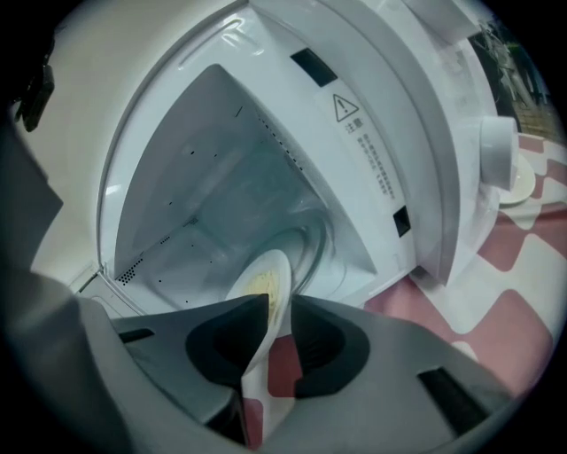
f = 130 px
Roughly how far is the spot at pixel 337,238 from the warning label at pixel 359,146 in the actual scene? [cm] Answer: 12.0
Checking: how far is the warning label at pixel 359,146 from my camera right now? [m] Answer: 0.053
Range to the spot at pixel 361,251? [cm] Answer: 9.2
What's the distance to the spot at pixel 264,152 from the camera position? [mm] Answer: 271
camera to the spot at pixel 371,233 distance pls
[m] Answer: 0.074
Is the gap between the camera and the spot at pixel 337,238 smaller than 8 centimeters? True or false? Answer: false
